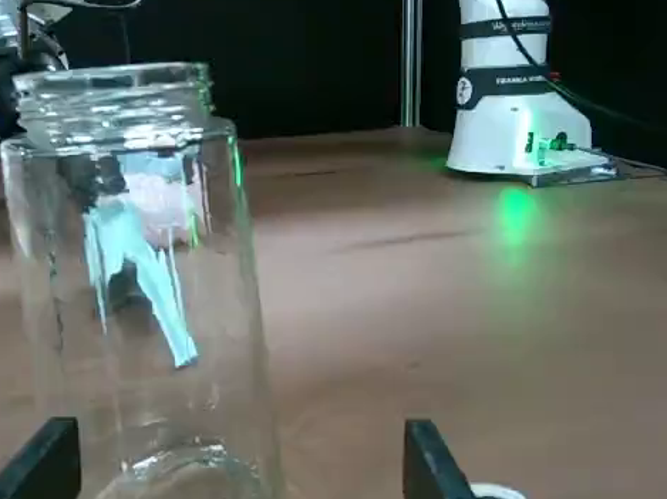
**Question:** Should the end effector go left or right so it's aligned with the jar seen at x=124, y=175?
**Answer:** left

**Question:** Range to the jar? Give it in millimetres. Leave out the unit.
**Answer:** 150

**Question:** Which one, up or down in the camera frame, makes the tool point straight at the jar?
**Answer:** up

